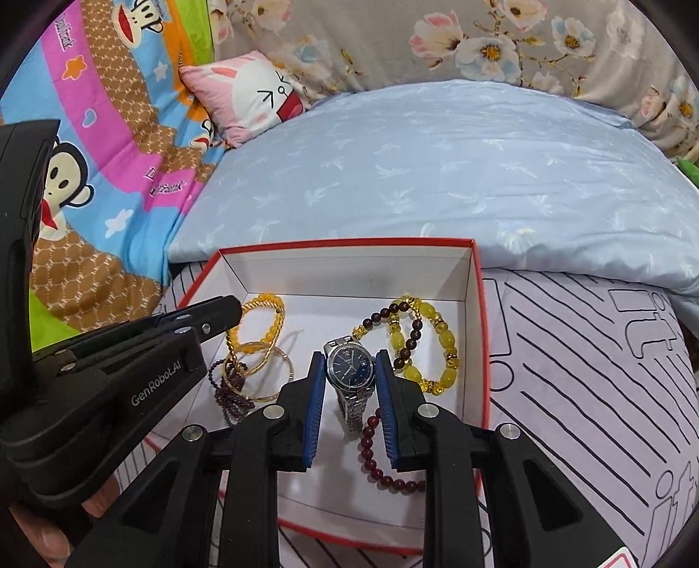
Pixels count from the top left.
Query: What's the camera's distance to the pale blue quilt at pixel (437, 174)?
Result: The distance from the camera to the pale blue quilt at pixel (437, 174) is 29.6 cm.
Query: Depth-wise, which is further back, the dark blue dial at pixel (351, 371) or point (248, 247)?
Result: Given the dark blue dial at pixel (351, 371) and point (248, 247), the farther one from the lens is point (248, 247).
Query: How far does point (300, 278) lie from the point of view of this shot?
Result: Seen from the camera, point (300, 278) lies at a depth of 24.2 cm.
Query: How far do you reckon the dark blue dial at pixel (351, 371) is from point (173, 425)?
Result: The real-world distance between the dark blue dial at pixel (351, 371) and point (173, 425) is approximately 20.2 cm.
